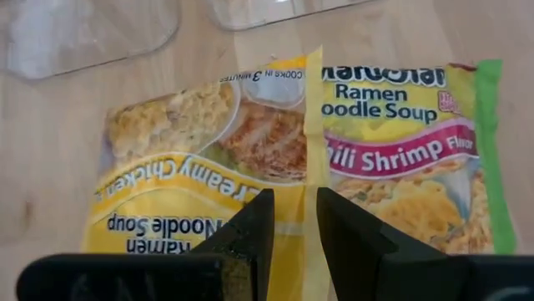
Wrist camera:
Q1. The yellow creamy chicken packet at (200, 175) sideways from the fingers: how far?
A) 4.2 centimeters right
B) 4.2 centimeters left
A1. B

Q2. My fingers vs the chili shrimp packet at (408, 159): how far apart, left to right?
A) 5.6 centimeters right
B) 5.6 centimeters left
A2. A

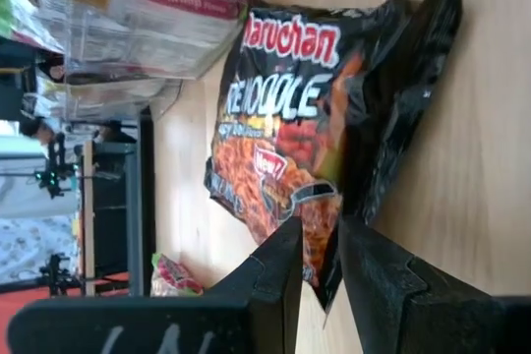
Q3. The dark packet at (311, 128) sideways from the fingers: how far?
A3. 0.3 centimeters left

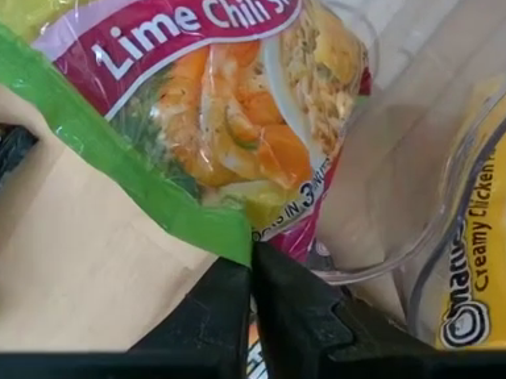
Q4. The green-yellow Lime Chili packet at (187, 91) sideways from the fingers: how far?
A4. 1.7 centimeters left

